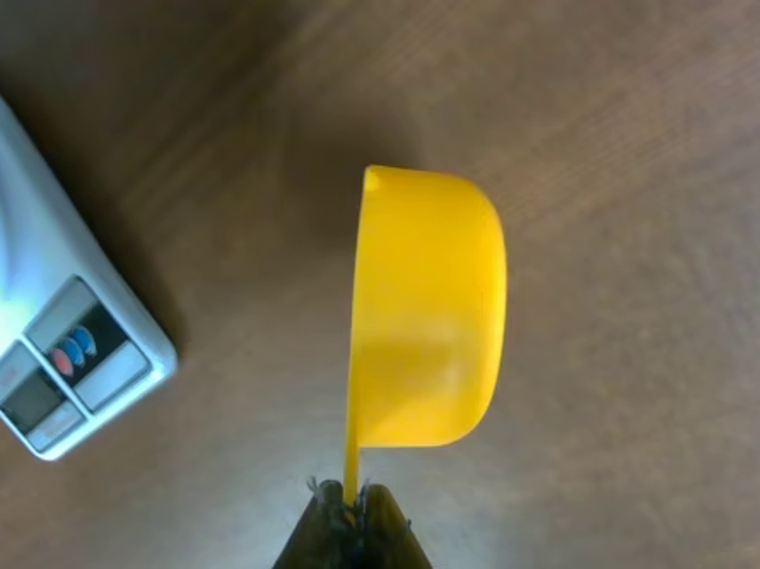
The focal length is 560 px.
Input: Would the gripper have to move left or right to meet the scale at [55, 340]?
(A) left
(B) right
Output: (A)
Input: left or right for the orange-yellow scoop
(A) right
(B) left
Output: (A)
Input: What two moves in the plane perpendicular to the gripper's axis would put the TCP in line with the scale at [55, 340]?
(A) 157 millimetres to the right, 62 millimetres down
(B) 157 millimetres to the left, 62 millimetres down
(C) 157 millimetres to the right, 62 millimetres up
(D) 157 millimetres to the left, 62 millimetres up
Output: (B)
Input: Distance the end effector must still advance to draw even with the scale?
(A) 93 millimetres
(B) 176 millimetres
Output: (B)
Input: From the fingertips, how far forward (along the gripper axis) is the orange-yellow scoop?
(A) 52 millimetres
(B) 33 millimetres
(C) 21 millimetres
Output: (C)
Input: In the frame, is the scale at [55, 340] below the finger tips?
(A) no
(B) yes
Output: (A)
